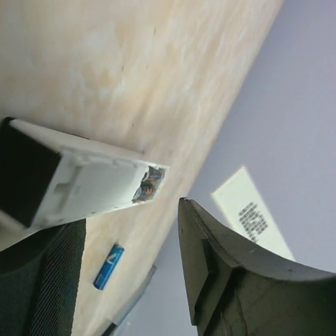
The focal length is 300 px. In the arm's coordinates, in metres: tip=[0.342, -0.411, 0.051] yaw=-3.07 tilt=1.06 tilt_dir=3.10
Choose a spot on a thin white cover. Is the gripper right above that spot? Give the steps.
Thin white cover: at (103, 183)
Spot straight below the gripper: (122, 200)
Gap right in the picture ~ -0.010 m
Gap up in the picture ~ 0.030 m
Picture right, in the arm's axes = (cos(yaw), sin(yaw)) = (cos(-3.07), sin(-3.07)) = (-0.997, -0.072)
Picture up, in the arm's axes = (-sin(yaw), cos(yaw)) = (0.072, -0.997)
Move = gap right * picture right + gap up * picture up = -0.010 * (-0.997, -0.072) + 0.030 * (0.072, -0.997) = (0.012, -0.029) m
New position = tip + move = (0.342, -0.411) + (0.012, -0.029) = (0.354, -0.440) m
Distance to move = sqrt(0.012**2 + (-0.029)**2) = 0.031 m
Lined up (within 0.02 m)? 0.031 >= 0.02, so no
